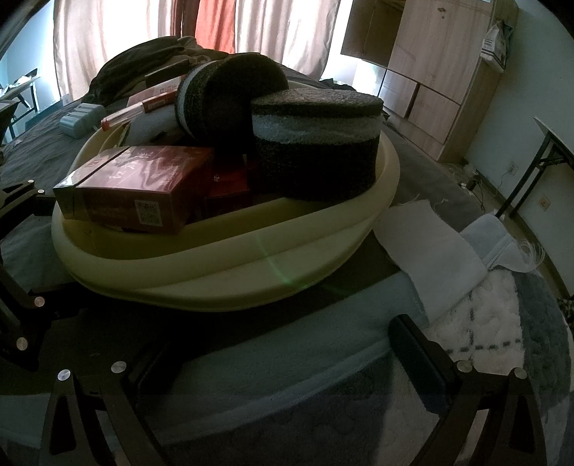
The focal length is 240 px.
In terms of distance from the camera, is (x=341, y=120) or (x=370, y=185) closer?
(x=341, y=120)

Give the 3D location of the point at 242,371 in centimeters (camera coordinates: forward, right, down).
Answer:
(8.6, -1.9, 5.7)

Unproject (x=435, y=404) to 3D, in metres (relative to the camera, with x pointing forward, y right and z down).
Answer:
(0.055, 0.052, 0.058)

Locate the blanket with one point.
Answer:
(499, 313)

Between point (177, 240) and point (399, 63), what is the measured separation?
1990 mm

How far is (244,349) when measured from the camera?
0.093 meters

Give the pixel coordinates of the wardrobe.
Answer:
[442,66]

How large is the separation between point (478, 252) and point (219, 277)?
0.169 meters

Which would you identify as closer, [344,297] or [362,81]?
[344,297]

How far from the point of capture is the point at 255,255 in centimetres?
8.1

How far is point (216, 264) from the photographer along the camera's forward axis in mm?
78

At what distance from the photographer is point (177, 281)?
74 mm

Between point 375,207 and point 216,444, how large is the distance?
0.123m

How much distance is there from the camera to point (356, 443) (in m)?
0.066

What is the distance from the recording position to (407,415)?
0.235ft

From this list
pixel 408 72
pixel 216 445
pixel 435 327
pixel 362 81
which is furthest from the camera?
pixel 362 81

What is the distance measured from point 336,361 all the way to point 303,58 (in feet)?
7.136

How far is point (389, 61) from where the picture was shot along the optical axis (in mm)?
1396

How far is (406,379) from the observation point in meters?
0.083
